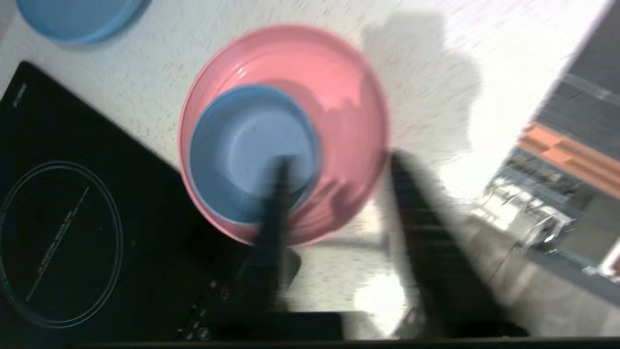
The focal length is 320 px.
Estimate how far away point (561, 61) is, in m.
0.224
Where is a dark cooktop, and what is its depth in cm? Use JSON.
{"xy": [110, 241], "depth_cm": 34.4}
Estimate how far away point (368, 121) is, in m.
0.253
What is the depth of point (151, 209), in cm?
33.0
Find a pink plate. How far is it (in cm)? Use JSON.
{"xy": [291, 57], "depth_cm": 27.7}
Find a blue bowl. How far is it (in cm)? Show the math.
Position in the image: (253, 129)
Endpoints: (190, 177), (313, 128)
Apparent size = √((313 − 190)² + (177 − 128)²) = 132 px
True size ≈ 11.1 cm
Depth = focal length × true size / apparent size = 320 × 11.1 / 132 = 26.9 cm
